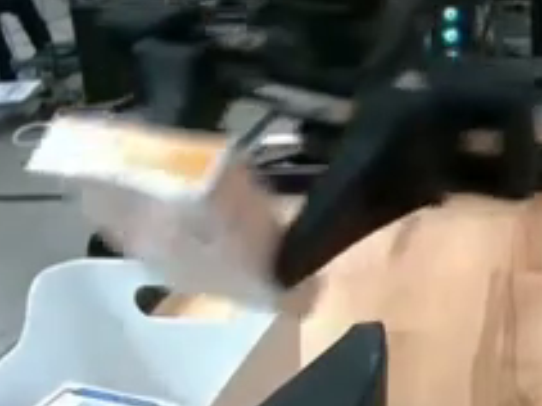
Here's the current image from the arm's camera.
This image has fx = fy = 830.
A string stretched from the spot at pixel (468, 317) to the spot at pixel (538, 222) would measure 15 cm.
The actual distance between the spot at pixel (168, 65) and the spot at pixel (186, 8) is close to 3 cm.
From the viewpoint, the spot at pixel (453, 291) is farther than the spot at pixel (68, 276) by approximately 8 cm.
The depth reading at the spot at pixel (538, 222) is 61 cm.
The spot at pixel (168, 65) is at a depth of 34 cm.
